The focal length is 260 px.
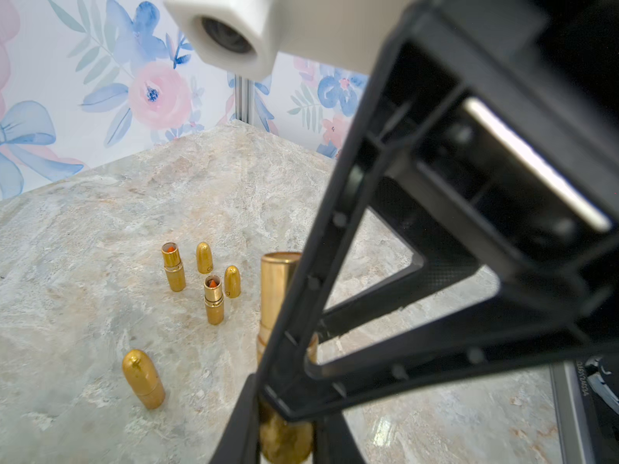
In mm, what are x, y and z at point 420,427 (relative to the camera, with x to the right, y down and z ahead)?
(101, 169, 247)

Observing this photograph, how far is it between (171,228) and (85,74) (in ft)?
0.94

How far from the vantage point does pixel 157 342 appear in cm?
25.3

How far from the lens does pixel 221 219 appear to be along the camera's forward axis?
1.315ft

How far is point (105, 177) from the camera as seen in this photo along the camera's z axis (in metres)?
0.42

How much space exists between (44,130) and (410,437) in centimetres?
61.5

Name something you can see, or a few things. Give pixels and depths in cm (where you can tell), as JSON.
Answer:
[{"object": "upright gold lipstick", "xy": [276, 289]}, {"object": "marble table", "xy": [41, 261], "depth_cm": 29.0}]

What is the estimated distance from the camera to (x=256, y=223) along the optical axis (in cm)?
40.6

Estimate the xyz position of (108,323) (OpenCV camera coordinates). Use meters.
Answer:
(-0.213, 0.091, 0.256)

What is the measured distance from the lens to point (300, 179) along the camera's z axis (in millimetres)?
522

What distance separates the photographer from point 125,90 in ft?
1.49

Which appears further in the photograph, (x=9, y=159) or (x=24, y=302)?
(x=9, y=159)

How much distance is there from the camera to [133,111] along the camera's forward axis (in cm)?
47.8

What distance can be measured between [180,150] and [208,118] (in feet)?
0.52

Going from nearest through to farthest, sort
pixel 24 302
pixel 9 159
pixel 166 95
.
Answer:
pixel 24 302 → pixel 9 159 → pixel 166 95

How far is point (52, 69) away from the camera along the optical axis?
1.173 feet

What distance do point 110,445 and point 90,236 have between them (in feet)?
0.82

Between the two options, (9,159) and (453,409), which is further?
(9,159)
